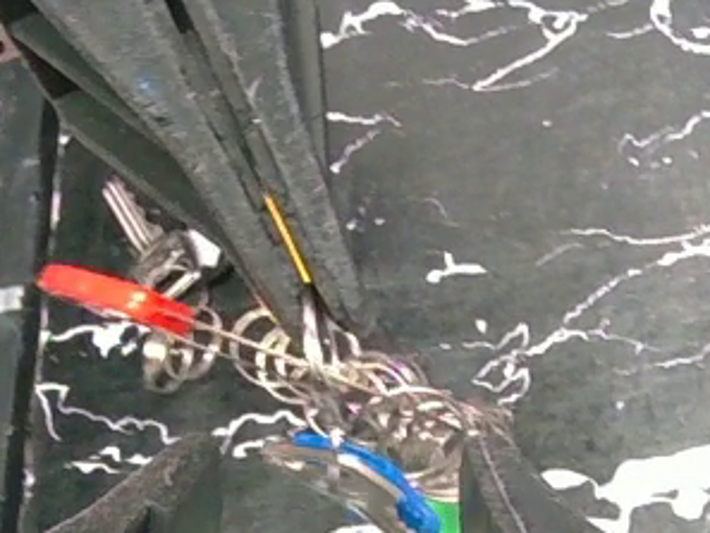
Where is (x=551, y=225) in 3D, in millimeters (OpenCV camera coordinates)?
(56, -11, 297)

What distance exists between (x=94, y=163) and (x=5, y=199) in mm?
33

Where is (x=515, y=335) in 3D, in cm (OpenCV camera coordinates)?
(4.4, 1.9, 28.5)

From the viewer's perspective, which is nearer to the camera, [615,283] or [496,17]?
[615,283]

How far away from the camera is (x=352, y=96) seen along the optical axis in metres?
0.34

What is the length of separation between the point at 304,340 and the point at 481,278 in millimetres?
135

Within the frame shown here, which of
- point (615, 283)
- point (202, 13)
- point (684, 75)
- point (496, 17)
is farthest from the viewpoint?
point (496, 17)

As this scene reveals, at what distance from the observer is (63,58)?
17.9cm

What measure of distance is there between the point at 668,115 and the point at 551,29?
4.9 centimetres

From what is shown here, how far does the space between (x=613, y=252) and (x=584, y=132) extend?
41 millimetres

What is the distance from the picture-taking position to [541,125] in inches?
12.33

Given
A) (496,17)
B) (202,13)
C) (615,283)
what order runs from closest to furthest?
1. (202,13)
2. (615,283)
3. (496,17)

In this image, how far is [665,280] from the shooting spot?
28.1cm

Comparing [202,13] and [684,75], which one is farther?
[684,75]

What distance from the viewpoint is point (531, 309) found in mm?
287

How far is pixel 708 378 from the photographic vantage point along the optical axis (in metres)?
0.27

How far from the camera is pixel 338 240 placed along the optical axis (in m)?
0.16

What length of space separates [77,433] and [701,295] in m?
0.18

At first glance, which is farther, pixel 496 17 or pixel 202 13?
pixel 496 17

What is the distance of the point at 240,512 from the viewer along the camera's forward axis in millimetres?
283

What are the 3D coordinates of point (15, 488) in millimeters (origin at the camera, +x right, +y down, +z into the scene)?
(-100, 66, 307)

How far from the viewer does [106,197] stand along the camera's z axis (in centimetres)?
34.5

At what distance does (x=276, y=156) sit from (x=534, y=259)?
151 millimetres
